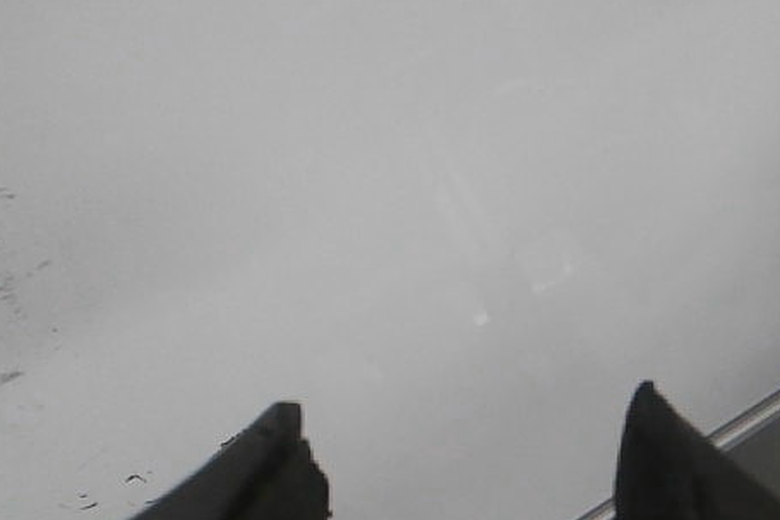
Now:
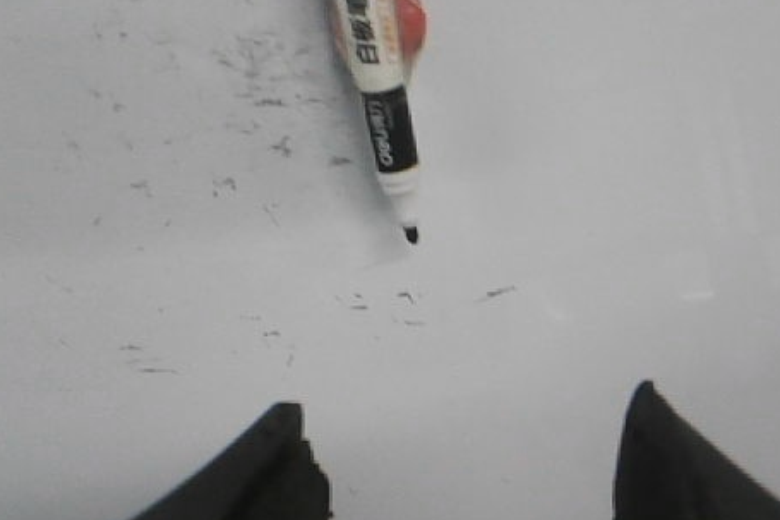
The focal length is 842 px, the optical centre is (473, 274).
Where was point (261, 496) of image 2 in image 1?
on the gripper
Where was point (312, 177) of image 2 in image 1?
out of view
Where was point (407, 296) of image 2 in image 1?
[133, 478]
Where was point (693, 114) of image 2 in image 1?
[350, 228]
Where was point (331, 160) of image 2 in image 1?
[1, 380]
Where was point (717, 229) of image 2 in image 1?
[412, 316]
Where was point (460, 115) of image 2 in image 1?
[124, 297]
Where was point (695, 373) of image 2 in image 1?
[443, 444]
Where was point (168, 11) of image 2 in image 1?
out of view
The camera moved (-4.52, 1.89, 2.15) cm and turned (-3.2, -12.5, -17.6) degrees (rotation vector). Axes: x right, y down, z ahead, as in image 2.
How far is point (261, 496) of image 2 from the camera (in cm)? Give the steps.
In image 1: it moves with the camera, so can't triangulate
Depth ≈ 8.6 cm
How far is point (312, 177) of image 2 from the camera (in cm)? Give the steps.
In image 1: out of view, so can't triangulate
Depth ≈ 29.7 cm
